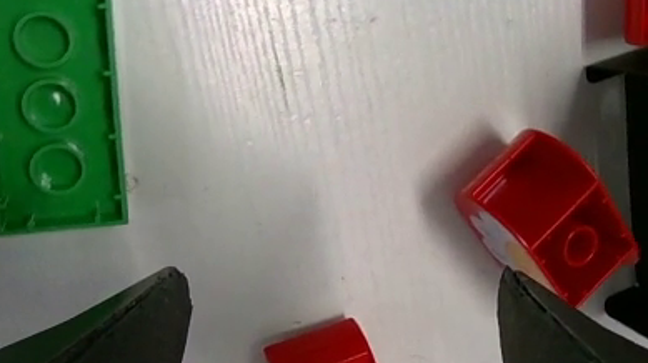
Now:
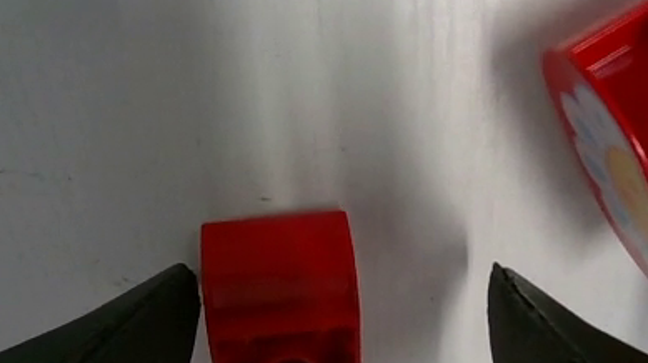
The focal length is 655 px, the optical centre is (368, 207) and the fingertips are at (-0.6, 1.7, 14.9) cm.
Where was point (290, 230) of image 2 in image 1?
[322, 337]
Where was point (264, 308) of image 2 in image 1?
out of view
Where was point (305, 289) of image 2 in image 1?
out of view
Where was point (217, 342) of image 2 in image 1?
out of view
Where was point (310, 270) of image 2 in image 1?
[342, 358]
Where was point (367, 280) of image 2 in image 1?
[379, 357]
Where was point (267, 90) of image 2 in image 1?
[290, 252]
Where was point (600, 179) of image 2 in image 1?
[504, 260]
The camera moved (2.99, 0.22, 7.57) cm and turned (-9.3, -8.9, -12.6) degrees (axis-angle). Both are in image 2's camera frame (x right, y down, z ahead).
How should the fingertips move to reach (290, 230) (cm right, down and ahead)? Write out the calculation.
Same point in image 1: (322, 337)
Lens distortion: small
Corrected for the turn = (322, 337) rotated by (9.3, 8.9, 12.6) degrees = (408, 228)
Parallax in x = 408 - 290 = 118 px
Pixels from centre = 408 - 368 = 40 px
Depth = (focal length × move right - pixels from centre × move ahead) / parallax = (655 × 2.99 - 40 × 7.57) / 118 = (1958.45 - 302.8) / 118 = 1655.65 / 118 = 14.0 cm
Right of the camera = (x - centre x) × depth / focal length = (290 - 368) × 14.0 / 655 = -1.7 cm
Down from the camera = (y - centre y) × depth / focal length = (230 - 207) × 14.0 / 655 = 0.5 cm
From the fingertips = (right, down, depth) - fingertips = (-1.7, 0.5, 14.0) - (-0.6, 1.7, 14.9) = (-1.1, -1.2, -0.9) cm
Would the fingertips close on that exact spot? maybe
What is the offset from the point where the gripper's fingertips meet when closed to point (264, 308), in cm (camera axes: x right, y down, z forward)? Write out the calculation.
Same point in image 1: out of view, so can't triangulate
Estimated depth ≈ 13.3 cm
Right of the camera = (x - centre x) × depth / focal length = (264 - 368) × 13.3 / 655 = -2.1 cm
Down from the camera = (y - centre y) × depth / focal length = (308 - 207) × 13.3 / 655 = 2.1 cm
From the fingertips = (right, down, depth) - fingertips = (-2.1, 2.1, 13.3) - (-0.6, 1.7, 14.9) = (-1.5, 0.4, -1.6) cm
Would the fingertips close on that exact spot? maybe
